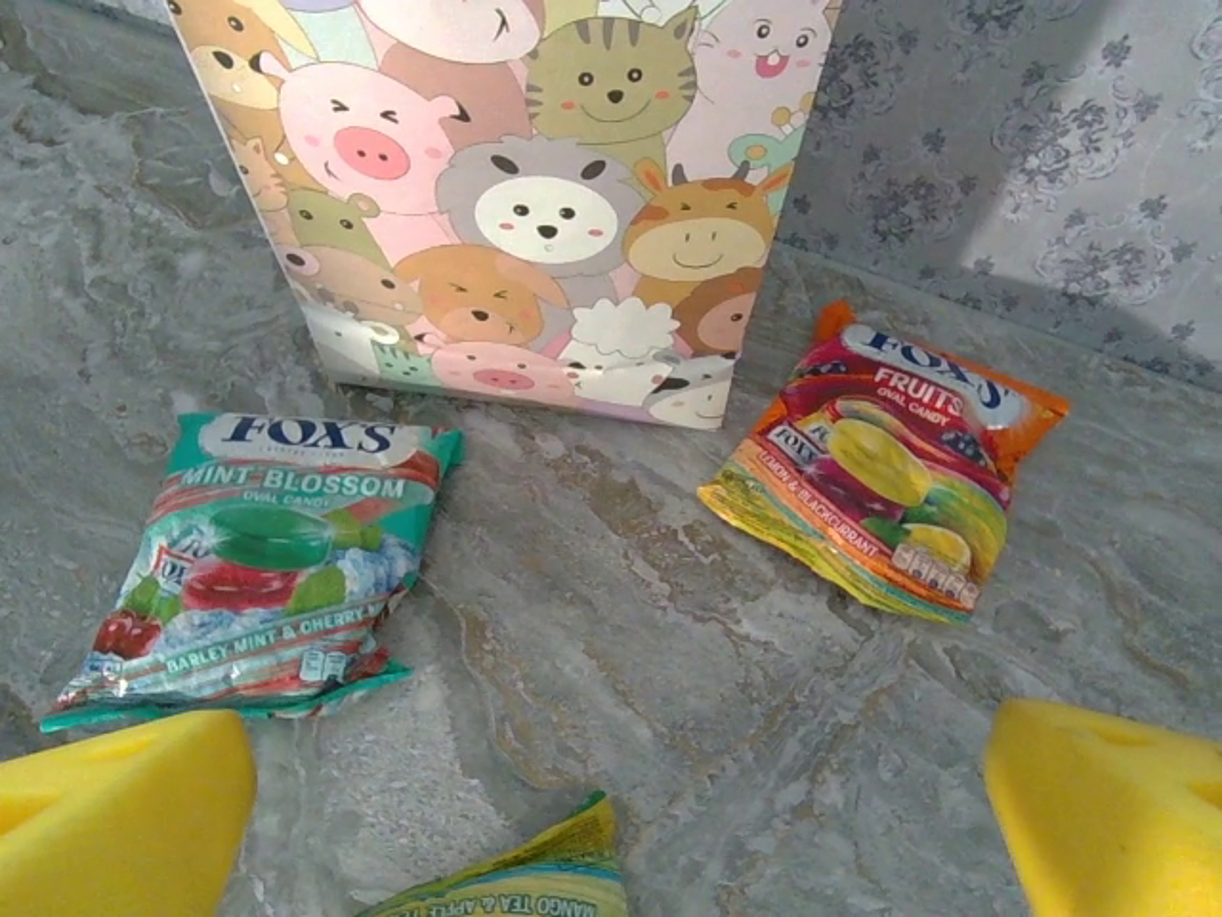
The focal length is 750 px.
Question: If the picture were mirrored top-to-bottom, would the teal packet near (258, 564) then sit nearer the bottom edge than the yellow-green packet near (516, 883)?
Answer: Yes

Question: If this photo were mirrored by mistake, on which side of the teal packet near (258, 564) would the red-orange packet near (888, 459) appear, right or left?
Answer: Left

Question: With x counting up from the image's left edge, would assigning the red-orange packet near (888, 459)'s x to the teal packet near (258, 564) by mistake give an x that is too large or too small?
Answer: Too large

